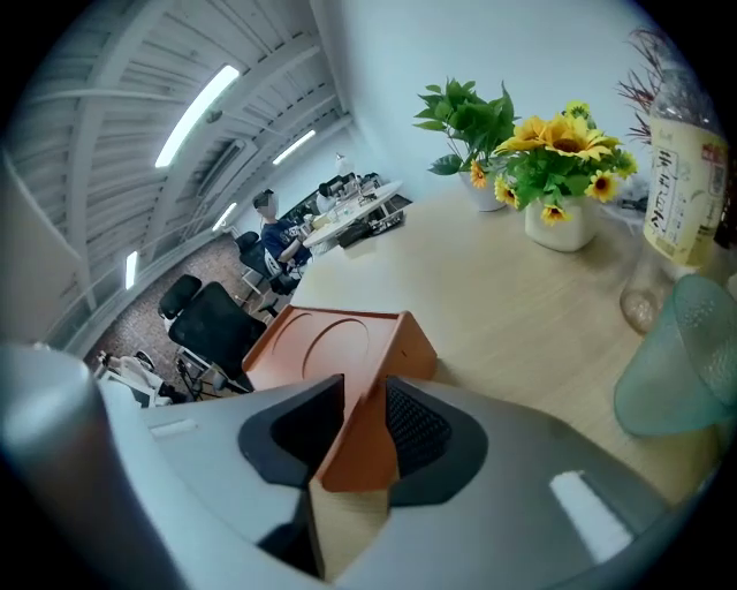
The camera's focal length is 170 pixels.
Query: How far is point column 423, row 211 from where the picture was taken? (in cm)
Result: 51.1
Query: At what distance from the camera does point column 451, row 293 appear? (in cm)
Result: 23.1
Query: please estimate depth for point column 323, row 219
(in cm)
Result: 149.7
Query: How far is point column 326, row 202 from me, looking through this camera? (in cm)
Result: 283.7
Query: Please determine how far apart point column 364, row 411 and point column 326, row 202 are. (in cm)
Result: 328.0
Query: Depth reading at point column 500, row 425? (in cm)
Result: 4.5
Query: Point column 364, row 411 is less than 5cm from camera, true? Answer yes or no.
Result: no
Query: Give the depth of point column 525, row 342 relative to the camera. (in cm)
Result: 13.2
